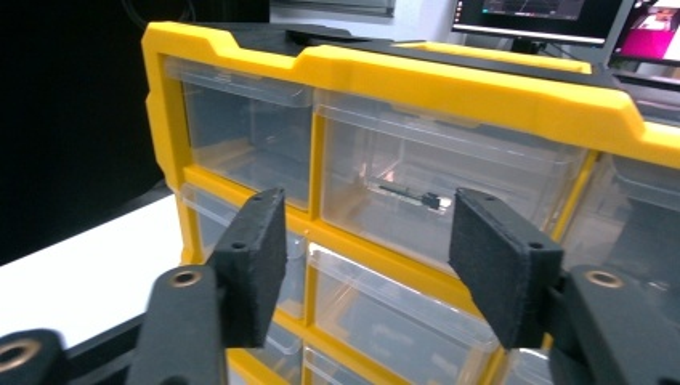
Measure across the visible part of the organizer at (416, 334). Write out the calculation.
True size ≈ 11.0 cm
Edge pixels: (318, 292), (482, 368)
Size in the image = √((482 − 318)² + (368 − 292)²) = 181 px
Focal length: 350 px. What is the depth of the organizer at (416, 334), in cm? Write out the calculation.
Depth = focal length × true size ÷ size in the image = 350 × 11.0 ÷ 181 = 21.3 cm
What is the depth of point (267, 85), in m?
0.186
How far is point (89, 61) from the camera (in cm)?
116.9
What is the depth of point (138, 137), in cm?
137.9
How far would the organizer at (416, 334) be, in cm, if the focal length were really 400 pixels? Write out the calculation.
Depth = focal length × true size ÷ size in the image = 400 × 11.0 ÷ 181 = 24.3 cm
